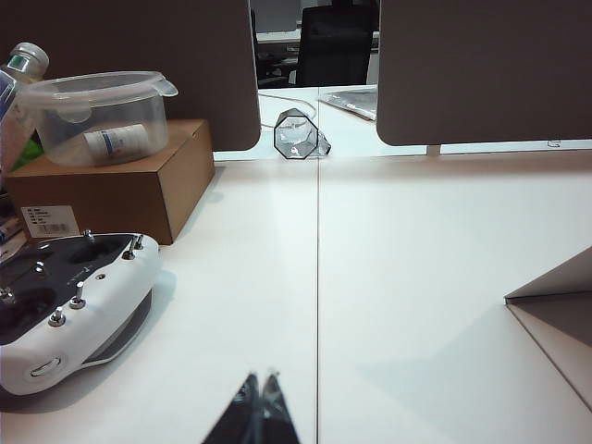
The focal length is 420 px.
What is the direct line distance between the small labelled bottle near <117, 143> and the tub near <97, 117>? roughly 3.3cm
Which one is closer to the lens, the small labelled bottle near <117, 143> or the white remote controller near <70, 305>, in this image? The white remote controller is nearer the lens.
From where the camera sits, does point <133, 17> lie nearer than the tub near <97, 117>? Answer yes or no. No
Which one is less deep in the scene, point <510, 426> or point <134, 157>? Pretty sure it's point <510, 426>.
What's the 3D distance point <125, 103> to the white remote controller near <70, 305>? Estimated: 25.6cm.
